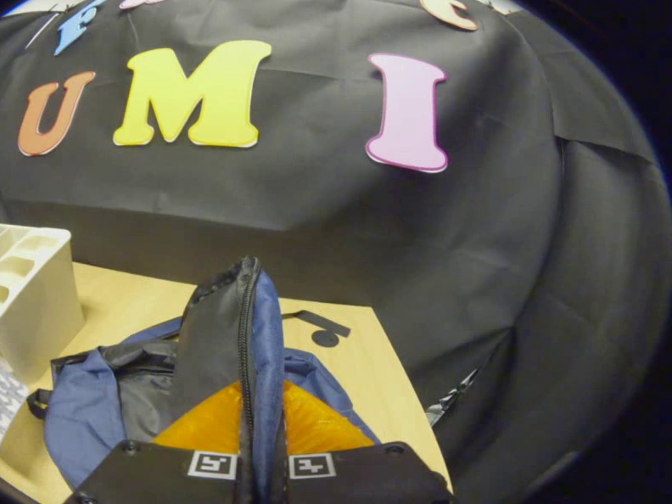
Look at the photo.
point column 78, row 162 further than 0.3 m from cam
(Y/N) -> Y.
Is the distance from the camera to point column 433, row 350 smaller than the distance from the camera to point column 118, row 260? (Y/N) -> N.
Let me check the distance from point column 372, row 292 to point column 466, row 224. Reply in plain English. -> I get 0.282 m.
